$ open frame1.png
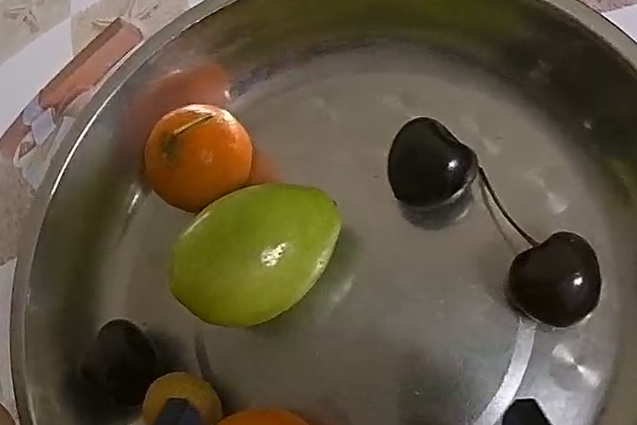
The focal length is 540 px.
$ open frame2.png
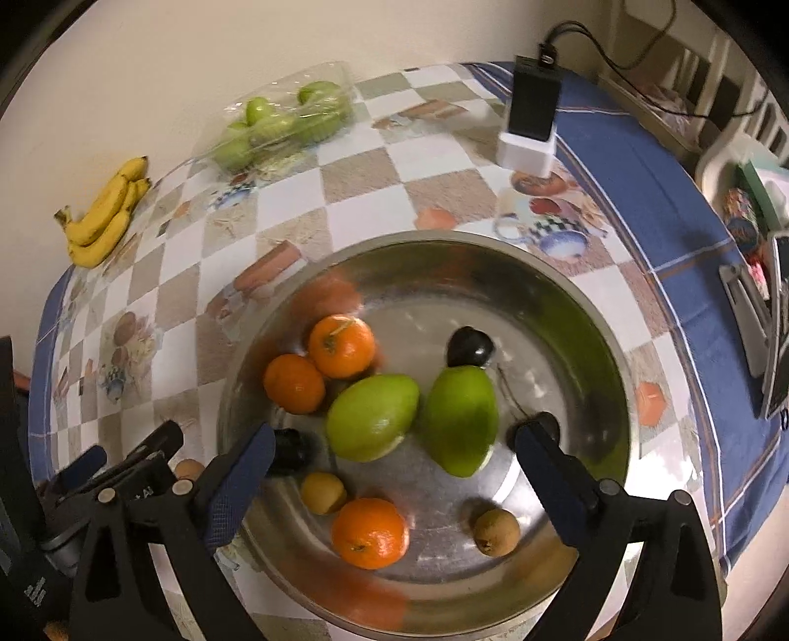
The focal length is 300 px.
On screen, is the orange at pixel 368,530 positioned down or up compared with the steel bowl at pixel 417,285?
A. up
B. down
B
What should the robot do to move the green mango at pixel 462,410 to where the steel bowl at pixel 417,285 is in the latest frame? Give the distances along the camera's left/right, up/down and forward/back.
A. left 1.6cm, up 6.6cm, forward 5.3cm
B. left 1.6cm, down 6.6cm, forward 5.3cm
A
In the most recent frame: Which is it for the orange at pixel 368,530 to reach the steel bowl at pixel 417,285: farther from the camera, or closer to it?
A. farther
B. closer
A
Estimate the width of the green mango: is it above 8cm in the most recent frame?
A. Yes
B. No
B
